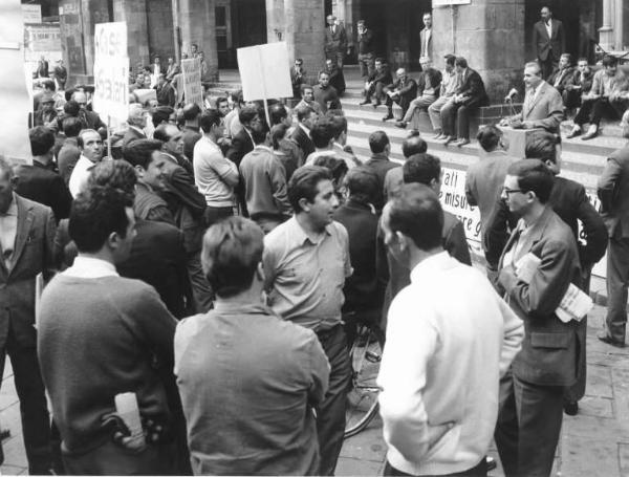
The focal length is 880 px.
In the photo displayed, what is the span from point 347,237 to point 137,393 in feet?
6.16

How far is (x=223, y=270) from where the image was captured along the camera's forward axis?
9.70 feet

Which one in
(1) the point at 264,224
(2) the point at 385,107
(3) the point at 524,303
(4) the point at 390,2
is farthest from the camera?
(4) the point at 390,2

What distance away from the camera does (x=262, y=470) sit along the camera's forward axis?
292 centimetres

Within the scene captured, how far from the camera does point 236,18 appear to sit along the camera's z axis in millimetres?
36938

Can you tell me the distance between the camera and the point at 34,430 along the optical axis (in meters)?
4.96

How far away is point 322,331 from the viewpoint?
4.66 meters

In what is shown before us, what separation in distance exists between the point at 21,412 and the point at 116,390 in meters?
1.98

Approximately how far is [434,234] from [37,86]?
1853 centimetres

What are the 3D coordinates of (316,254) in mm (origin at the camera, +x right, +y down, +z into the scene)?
(8, 83, 4613)

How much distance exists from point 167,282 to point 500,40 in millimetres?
11794

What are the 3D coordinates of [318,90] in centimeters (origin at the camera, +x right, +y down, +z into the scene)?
(8, -308, 1823)

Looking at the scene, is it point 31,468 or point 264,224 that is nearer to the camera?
point 31,468

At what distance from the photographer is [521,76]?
15.5 m

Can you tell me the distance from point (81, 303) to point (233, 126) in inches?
333

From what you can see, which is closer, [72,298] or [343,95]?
[72,298]

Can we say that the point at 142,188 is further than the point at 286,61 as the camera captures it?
No

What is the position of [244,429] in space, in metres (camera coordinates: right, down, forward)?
(-0.23, 0.63, 2.88)

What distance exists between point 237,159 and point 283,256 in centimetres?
511

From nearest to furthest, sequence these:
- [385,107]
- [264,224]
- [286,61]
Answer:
[264,224] < [286,61] < [385,107]

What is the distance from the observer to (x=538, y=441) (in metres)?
4.24

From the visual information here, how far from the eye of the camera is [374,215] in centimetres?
539

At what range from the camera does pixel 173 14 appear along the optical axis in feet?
105
